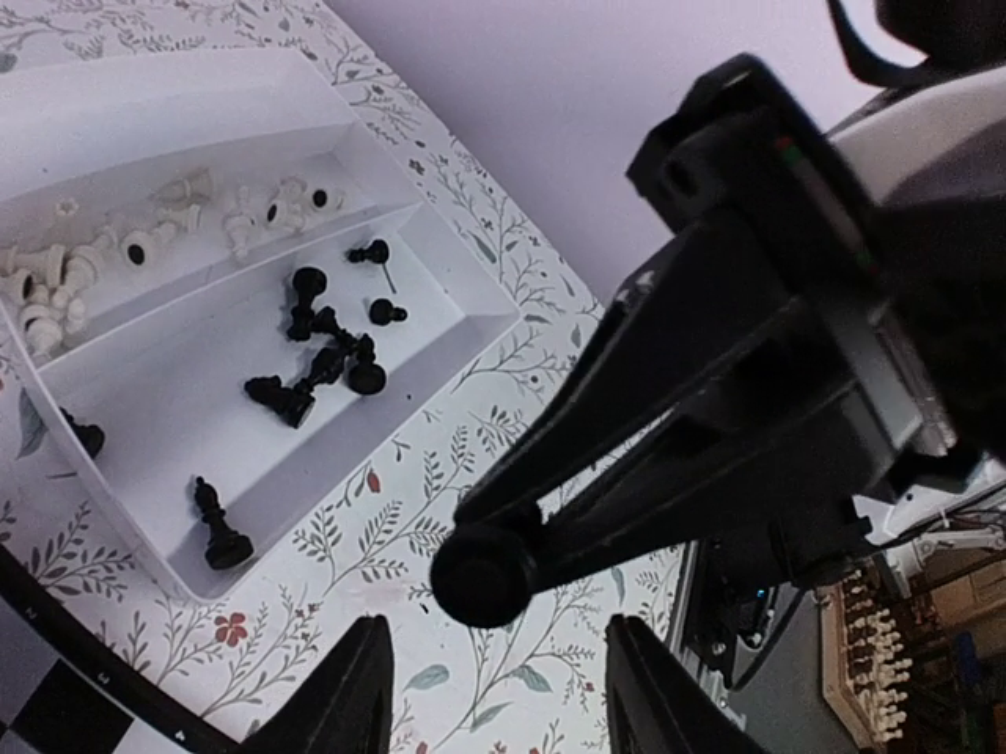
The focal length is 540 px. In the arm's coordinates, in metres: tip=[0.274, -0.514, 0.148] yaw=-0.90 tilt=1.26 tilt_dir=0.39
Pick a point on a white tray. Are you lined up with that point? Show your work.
White tray: at (183, 329)
Spot straight below the gripper: (269, 676)
Error right in the image ≈ -0.079 m
Error up in the image ≈ 0.133 m
Image right, in the arm's axes = (cos(yaw), sin(yaw)) = (cos(-0.90), sin(-0.90)) = (0.622, -0.783)
Image up, in the arm's axes = (-sin(yaw), cos(yaw)) = (0.783, 0.622)
Move = error right × image right + error up × image up = -0.079 × (0.622, -0.783) + 0.133 × (0.783, 0.622) = (0.055, 0.145) m
Goal = tip + move = (0.274, -0.514) + (0.055, 0.145) = (0.329, -0.369) m
Distance to move = √(0.055² + 0.145²) = 0.155 m
Lined up (within 0.02 m)? 0.155 ≥ 0.02, so no
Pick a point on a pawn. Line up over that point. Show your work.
Pawn: at (291, 404)
Spot straight below the gripper: (269, 676)
Error right in the image ≈ -0.020 m (measured parallel to the ground, though from here the point appears right of the landing spot)
Error up in the image ≈ 0.116 m
Image right, in the arm's axes = (cos(yaw), sin(yaw)) = (cos(-0.90), sin(-0.90)) = (0.622, -0.783)
Image up, in the arm's axes = (-sin(yaw), cos(yaw)) = (0.783, 0.622)
Move = error right × image right + error up × image up = -0.020 × (0.622, -0.783) + 0.116 × (0.783, 0.622) = (0.078, 0.088) m
Goal = tip + move = (0.274, -0.514) + (0.078, 0.088) = (0.352, -0.426) m
Distance to move = √(0.078² + 0.088²) = 0.118 m
Lined up to begin with (within 0.02 m)? 0.118 ≥ 0.02, so no
